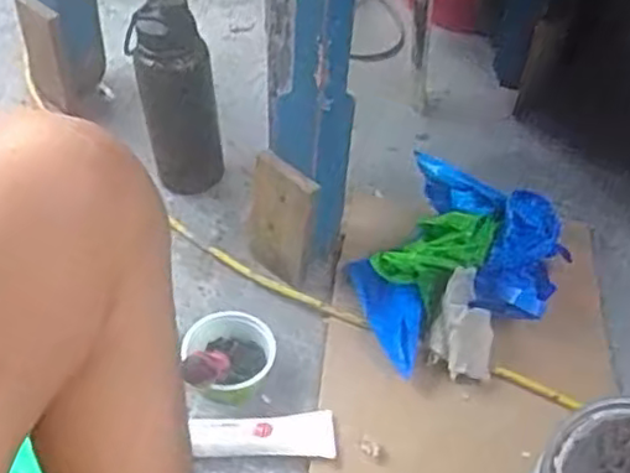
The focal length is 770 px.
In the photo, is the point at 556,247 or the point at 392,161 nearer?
the point at 556,247

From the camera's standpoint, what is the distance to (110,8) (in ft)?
4.470

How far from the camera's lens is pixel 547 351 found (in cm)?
89.6

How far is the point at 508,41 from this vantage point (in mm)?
1206

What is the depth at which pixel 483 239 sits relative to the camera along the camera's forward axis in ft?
2.897

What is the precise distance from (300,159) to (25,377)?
51.1 centimetres

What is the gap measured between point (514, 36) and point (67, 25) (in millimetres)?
663

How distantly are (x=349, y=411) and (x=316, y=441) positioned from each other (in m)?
0.051

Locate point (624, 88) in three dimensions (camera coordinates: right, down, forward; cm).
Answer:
(50.9, -24.3, 126.2)

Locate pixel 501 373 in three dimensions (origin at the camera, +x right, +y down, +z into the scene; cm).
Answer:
(20.3, 14.9, 83.6)

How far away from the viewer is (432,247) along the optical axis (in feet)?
2.700

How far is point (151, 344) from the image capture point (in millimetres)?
458

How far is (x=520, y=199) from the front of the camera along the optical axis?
90.9cm

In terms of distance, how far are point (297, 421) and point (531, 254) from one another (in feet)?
1.093

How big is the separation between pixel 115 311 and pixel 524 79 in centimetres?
92.1

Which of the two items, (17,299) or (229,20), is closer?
(17,299)

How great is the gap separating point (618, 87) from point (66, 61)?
33.72 inches

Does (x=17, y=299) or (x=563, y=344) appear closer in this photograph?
(x=17, y=299)

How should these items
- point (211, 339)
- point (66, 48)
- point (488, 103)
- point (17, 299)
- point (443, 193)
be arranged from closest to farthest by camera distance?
point (17, 299)
point (211, 339)
point (443, 193)
point (66, 48)
point (488, 103)

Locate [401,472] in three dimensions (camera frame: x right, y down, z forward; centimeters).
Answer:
(8.4, 22.8, 74.8)

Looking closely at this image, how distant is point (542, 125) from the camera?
1186mm

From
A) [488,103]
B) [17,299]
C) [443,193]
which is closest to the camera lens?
[17,299]

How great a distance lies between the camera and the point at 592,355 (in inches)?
34.72
